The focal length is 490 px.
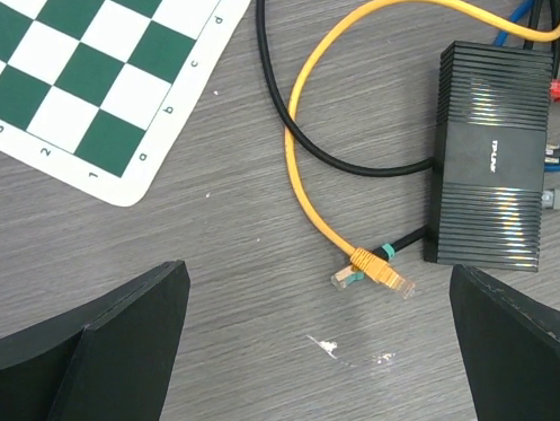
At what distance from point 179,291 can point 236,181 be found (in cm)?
19.3

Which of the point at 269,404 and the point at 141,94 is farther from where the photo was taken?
the point at 141,94

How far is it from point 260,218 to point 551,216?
199 mm

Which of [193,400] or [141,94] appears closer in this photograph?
[193,400]

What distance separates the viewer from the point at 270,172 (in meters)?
0.334

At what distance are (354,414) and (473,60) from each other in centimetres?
23.4

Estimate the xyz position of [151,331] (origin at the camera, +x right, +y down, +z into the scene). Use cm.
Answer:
(-3.1, 3.0, 12.3)

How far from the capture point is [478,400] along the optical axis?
0.120 metres

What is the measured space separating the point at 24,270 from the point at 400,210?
0.251 m

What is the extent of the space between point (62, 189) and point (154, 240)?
0.072 meters

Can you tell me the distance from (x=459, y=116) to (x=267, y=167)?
5.09 inches

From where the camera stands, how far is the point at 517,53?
0.946ft

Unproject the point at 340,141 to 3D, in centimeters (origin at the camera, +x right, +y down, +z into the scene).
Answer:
(4.3, -4.7, 33.5)

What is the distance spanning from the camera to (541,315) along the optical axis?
94 millimetres

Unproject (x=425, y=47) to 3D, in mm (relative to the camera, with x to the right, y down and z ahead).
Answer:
(105, -117, 343)

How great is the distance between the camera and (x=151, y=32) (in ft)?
1.164

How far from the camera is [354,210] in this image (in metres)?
0.326

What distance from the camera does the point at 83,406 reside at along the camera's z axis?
0.090 m

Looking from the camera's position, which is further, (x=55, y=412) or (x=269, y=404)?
(x=269, y=404)

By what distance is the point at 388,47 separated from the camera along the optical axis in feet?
1.130

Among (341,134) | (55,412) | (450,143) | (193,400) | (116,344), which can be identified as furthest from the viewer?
(341,134)

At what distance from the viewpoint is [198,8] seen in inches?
14.02

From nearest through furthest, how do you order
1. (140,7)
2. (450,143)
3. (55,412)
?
(55,412) < (450,143) < (140,7)
